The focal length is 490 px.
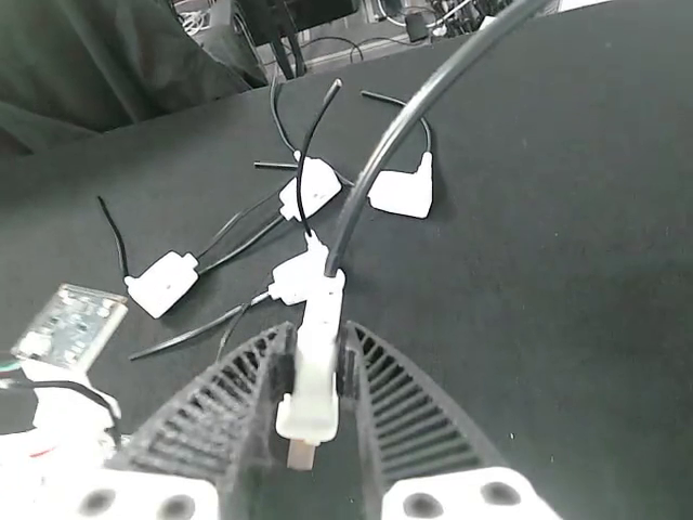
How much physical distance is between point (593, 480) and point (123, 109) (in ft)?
1.848

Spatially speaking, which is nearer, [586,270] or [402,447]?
[402,447]

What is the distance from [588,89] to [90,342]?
45.5cm

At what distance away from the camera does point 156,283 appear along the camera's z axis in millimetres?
401

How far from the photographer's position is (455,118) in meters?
0.418

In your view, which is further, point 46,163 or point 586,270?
point 46,163

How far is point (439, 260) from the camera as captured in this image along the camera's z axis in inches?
14.37

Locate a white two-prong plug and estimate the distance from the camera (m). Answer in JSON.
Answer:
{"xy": [313, 390], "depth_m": 0.125}

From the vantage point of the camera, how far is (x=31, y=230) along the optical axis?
490 millimetres

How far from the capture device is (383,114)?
44.0cm

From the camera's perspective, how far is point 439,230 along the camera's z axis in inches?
14.80

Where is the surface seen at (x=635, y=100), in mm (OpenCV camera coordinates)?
(227, -118, 381)

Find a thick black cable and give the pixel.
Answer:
[379,161]

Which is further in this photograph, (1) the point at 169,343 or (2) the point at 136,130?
(2) the point at 136,130

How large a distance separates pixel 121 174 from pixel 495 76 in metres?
0.366

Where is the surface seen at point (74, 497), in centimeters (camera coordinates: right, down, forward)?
(-3.9, 3.6, 7.2)

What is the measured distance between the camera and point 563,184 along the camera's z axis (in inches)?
14.42

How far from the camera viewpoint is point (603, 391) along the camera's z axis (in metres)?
0.300

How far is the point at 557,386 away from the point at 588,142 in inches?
7.40
